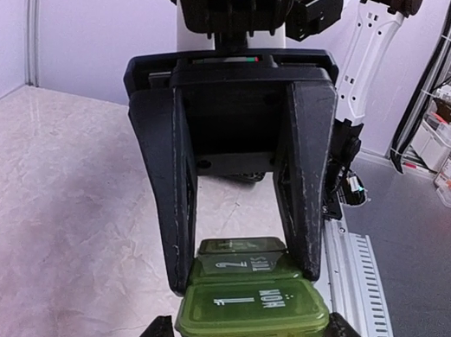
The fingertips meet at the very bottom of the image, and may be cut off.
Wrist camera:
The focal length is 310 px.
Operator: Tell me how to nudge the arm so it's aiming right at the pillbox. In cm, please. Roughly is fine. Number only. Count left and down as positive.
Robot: 0, -2
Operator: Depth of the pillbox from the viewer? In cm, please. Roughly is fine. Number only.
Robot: 8
